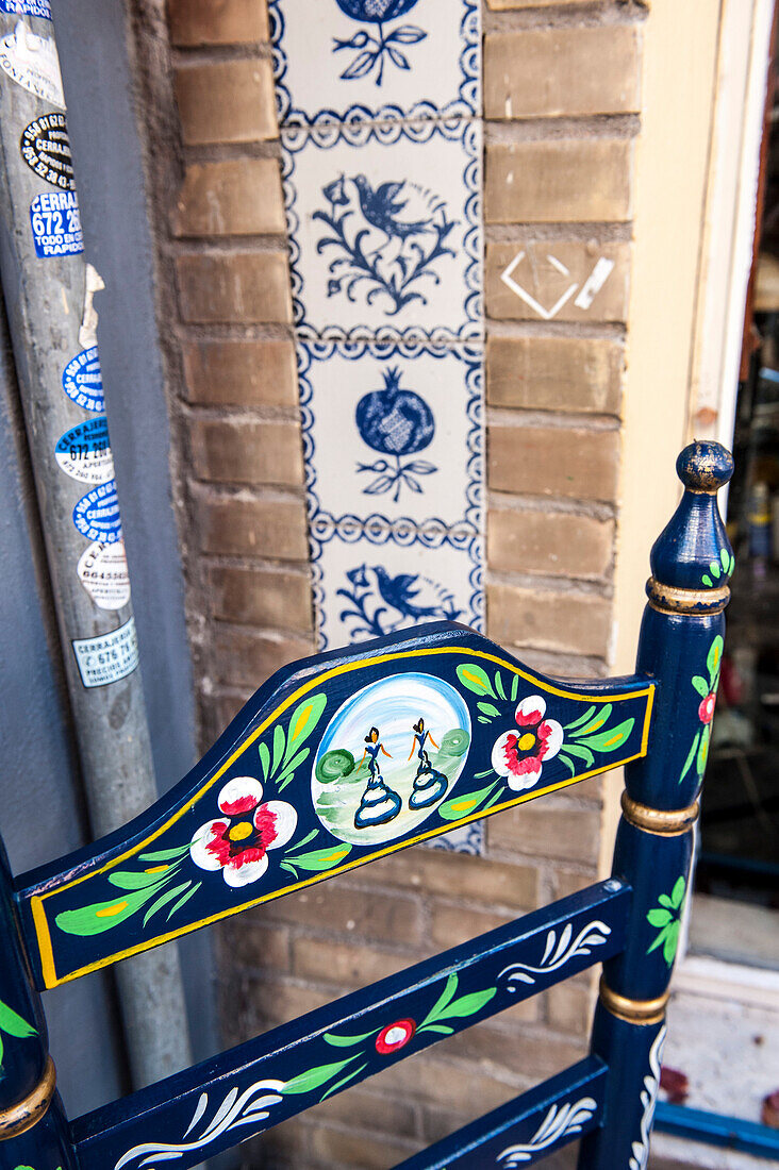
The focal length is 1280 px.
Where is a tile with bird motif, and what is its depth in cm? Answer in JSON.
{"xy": [385, 232], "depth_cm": 91.5}
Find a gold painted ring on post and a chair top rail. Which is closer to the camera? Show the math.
Gold painted ring on post: pixel (686, 598), depth: about 72.3 cm
Chair top rail: pixel (329, 786), depth: about 64.9 cm
Compare the depths: 64.9 < 72.3
Answer: chair top rail
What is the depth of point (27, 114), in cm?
73.4
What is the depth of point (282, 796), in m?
0.635
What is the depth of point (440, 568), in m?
0.997
